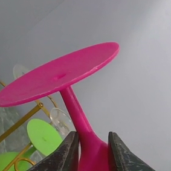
1. checking depth order, the point at x=33, y=124 or the point at x=128, y=60 nearer the camera?
the point at x=33, y=124
2. checking depth order, the point at x=64, y=129 or the point at x=48, y=145 nearer the camera?
the point at x=48, y=145
3. checking depth order, the point at x=54, y=145 or the point at x=166, y=141 nearer the camera?
the point at x=54, y=145
